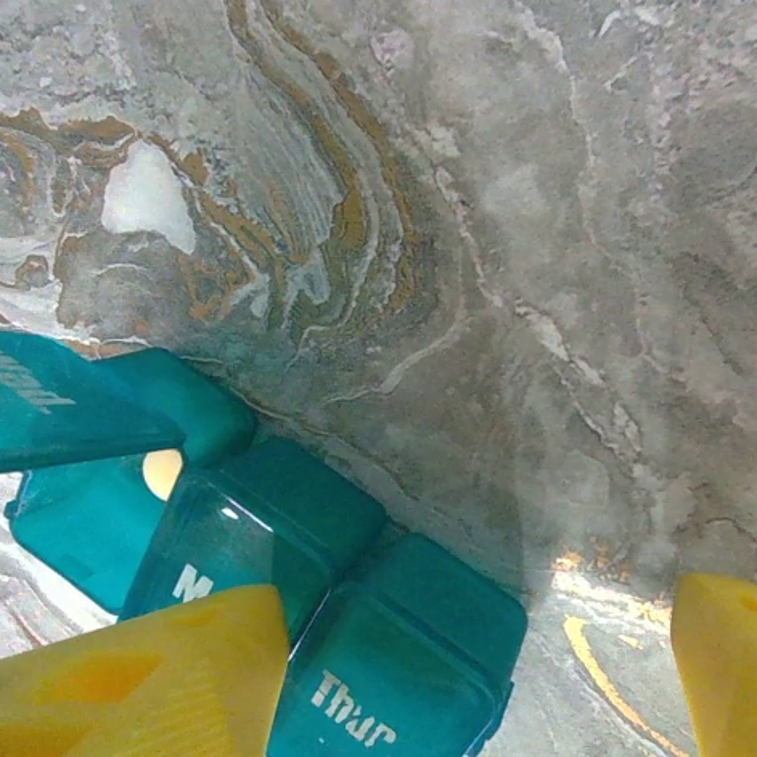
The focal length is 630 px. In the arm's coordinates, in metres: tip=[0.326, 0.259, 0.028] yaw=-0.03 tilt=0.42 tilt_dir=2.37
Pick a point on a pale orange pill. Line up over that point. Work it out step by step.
Pale orange pill: at (161, 471)
Spot straight below the gripper: (478, 609)
Gap right in the picture: about -0.058 m
Gap up in the picture: about 0.016 m
Picture right, in the arm's axes = (cos(yaw), sin(yaw)) = (cos(-0.03), sin(-0.03)) = (1.000, -0.030)
Picture up, in the arm's axes = (-sin(yaw), cos(yaw)) = (0.030, 1.000)
Move = gap right * picture right + gap up * picture up = -0.058 * (1.000, -0.030) + 0.016 * (0.030, 1.000) = (-0.058, 0.018) m
New position = tip + move = (0.326, 0.259) + (-0.058, 0.018) = (0.268, 0.277) m
Distance to move = sqrt((-0.058)^2 + 0.018^2) = 0.061 m
Lined up to begin with (within 0.02 m)? 0.061 >= 0.02, so no
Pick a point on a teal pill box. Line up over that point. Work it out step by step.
Teal pill box: at (301, 613)
Spot straight below the gripper: (478, 609)
Gap right in the picture: about -0.024 m
Gap up in the picture: about 0.001 m
Picture right, in the arm's axes = (cos(yaw), sin(yaw)) = (cos(-0.03), sin(-0.03)) = (1.000, -0.030)
Picture up, in the arm's axes = (-sin(yaw), cos(yaw)) = (0.030, 1.000)
Move = gap right * picture right + gap up * picture up = -0.024 * (1.000, -0.030) + 0.001 * (0.030, 1.000) = (-0.024, 0.002) m
New position = tip + move = (0.326, 0.259) + (-0.024, 0.002) = (0.302, 0.261) m
Distance to move = sqrt((-0.024)^2 + 0.002^2) = 0.024 m
Lined up to begin with (within 0.02 m)? 0.024 >= 0.02, so no
